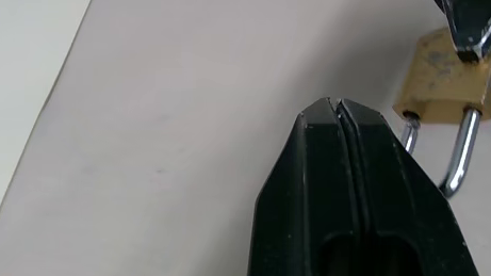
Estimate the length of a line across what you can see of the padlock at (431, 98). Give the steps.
Actual size: about 2.0 cm
Edge pixels: (402, 87), (485, 119)
Apparent size = sqrt((485 - 402)^2 + (119 - 87)^2) = 89 px
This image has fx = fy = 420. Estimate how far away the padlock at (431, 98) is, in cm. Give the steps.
Distance from the camera = focal length * actual size / apparent size = 420 * 2.0 / 89 = 9.4 cm
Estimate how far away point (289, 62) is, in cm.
31.2
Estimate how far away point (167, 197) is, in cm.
22.5
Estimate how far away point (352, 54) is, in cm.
32.5
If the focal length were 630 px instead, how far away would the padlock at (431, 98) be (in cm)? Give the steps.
Distance from the camera = focal length * actual size / apparent size = 630 * 2.0 / 89 = 14.2 cm
